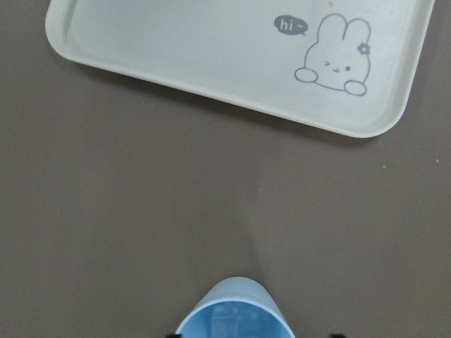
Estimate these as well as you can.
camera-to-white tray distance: 26.8 cm
